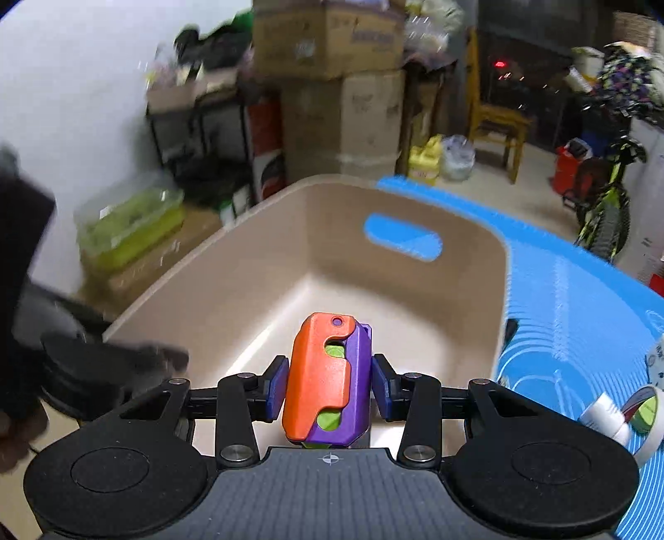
What's nearer the camera in this picture, pixel (381, 146) or pixel (313, 49)? Answer: pixel (313, 49)
Could you estimate how far the mat at (573, 299) is from the camera? Report lengths in cm. Leave out the unit. Answer: 32.9
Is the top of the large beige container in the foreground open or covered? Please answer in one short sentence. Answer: The top of the container is open.
Give the depth of pixel (114, 68) relative to the camera. Report lengths in cm. Leave out the unit. Answer: 62.9
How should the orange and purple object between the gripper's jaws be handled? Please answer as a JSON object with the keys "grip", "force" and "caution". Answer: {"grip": "hold it by its opposite sides", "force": "gentle to moderate", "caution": "keep it steady, as its parts may move against each other"}
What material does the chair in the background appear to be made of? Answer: Wood
